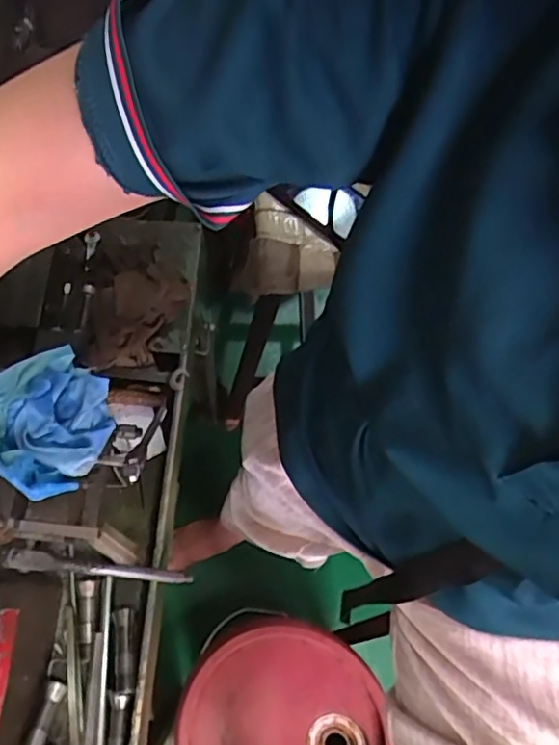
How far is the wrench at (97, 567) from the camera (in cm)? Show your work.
Edge pixels: (3, 561), (192, 576)
True size across the line of sight ≈ 17.3 cm
Size in the image = √((192 − 3)² + (576 − 561)²) = 190 px
Focal length ≈ 590 px
Depth = focal length × true size / size in the image = 590 × 17.3 / 190 = 53.7 cm
